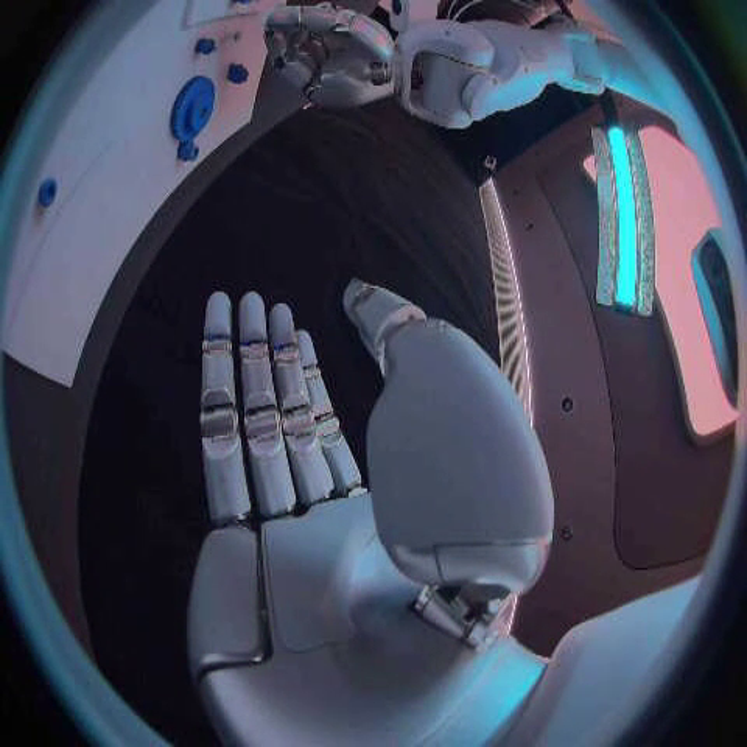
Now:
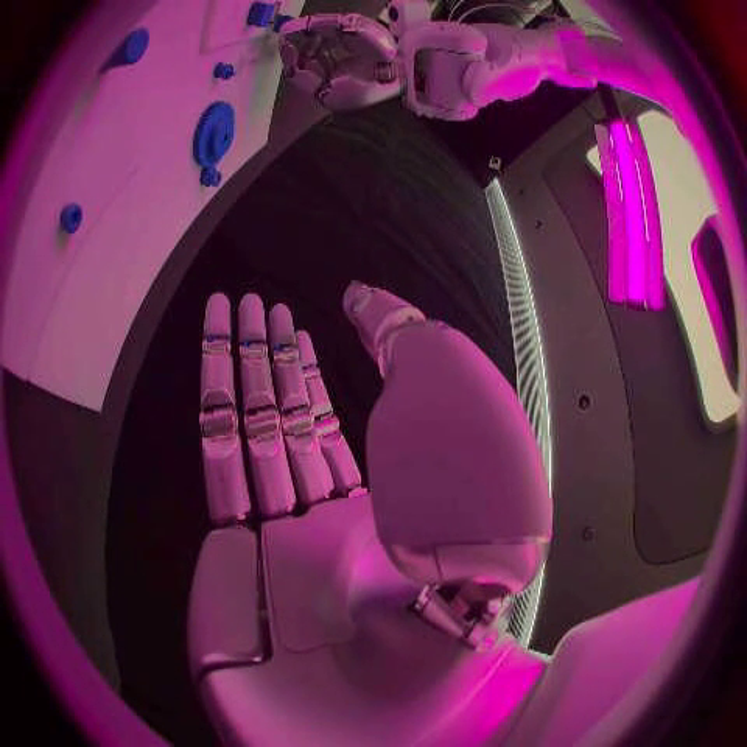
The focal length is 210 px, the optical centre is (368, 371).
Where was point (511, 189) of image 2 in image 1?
[505, 189]
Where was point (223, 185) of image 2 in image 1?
[203, 159]
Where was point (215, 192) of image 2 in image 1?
[194, 165]
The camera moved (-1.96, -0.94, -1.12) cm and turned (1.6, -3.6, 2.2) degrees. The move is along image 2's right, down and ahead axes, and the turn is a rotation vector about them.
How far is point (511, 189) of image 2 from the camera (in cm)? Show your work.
Same point in image 1: (505, 189)
Lens distortion: too large to triangulate
Depth ≈ 176.9 cm
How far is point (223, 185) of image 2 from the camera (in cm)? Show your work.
Same point in image 1: (203, 159)
Lens distortion: too large to triangulate
Depth ≈ 21.0 cm
